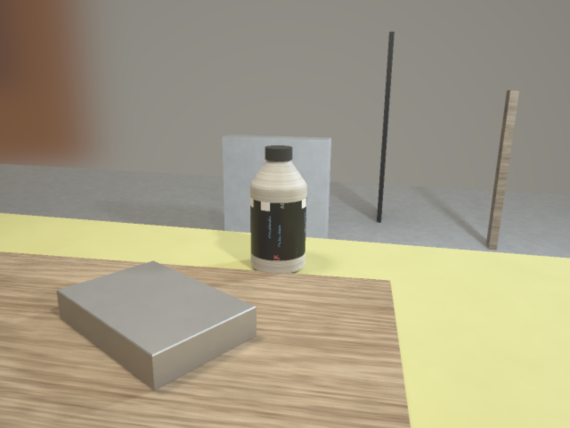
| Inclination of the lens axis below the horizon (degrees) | 16 |
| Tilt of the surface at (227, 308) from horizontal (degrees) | 0 |
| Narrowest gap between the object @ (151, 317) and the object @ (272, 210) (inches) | 3.9 |
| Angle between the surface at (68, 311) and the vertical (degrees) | 0 |
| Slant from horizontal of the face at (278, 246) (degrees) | 90 |
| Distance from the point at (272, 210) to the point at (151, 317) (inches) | 7.1 |
